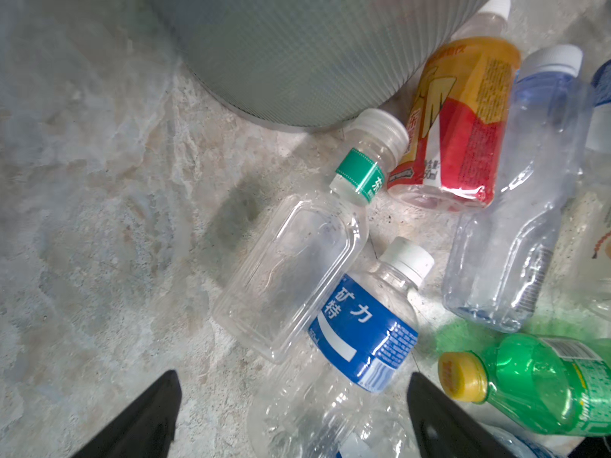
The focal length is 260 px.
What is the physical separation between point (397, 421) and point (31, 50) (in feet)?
1.323

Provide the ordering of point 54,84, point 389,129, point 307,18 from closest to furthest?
point 307,18 → point 389,129 → point 54,84

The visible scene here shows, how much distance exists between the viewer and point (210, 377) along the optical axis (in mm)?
205

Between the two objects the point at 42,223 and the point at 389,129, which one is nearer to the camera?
the point at 389,129

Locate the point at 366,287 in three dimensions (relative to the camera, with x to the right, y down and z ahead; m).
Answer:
(0.039, 0.036, 0.168)

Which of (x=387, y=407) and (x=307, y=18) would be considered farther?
(x=387, y=407)

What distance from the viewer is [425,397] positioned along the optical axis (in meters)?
0.085

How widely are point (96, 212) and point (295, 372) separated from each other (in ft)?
0.651

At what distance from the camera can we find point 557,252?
0.227 meters

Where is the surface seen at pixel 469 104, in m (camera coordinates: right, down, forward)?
(0.097, -0.069, 0.159)

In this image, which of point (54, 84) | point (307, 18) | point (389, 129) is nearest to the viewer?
point (307, 18)

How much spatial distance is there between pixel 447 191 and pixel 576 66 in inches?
4.93

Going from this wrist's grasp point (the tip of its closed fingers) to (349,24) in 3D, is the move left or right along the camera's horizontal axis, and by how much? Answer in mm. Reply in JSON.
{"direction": "right", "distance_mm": 21}

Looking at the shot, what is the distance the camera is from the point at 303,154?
206 millimetres

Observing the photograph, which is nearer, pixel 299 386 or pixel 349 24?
pixel 349 24

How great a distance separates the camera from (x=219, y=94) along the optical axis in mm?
187

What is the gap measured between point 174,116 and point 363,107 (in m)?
0.142

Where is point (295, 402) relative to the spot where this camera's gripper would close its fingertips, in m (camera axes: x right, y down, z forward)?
(-0.004, 0.083, 0.117)

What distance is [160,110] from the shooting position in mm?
195

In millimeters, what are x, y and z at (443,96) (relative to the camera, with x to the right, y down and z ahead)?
(85, -77, 164)

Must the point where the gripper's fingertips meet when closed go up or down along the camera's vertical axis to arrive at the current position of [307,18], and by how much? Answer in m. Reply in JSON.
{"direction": "up", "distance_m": 0.130}

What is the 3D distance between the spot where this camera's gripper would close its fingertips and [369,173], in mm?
116

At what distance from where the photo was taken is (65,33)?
7.37 inches

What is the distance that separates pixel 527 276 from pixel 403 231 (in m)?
0.083

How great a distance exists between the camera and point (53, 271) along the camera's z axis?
191 mm

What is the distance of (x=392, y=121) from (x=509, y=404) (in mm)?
207

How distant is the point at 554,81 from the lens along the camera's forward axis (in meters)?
0.180
